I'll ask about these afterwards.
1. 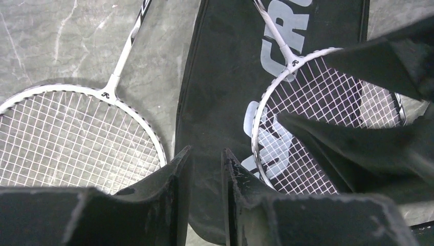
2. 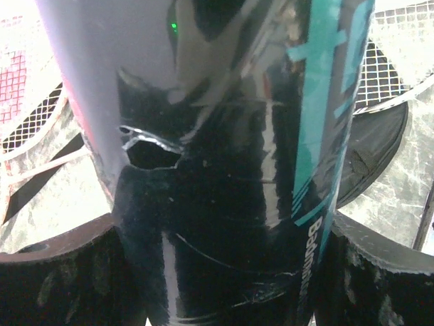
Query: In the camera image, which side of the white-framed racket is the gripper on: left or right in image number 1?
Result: left
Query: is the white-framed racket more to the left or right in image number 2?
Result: right
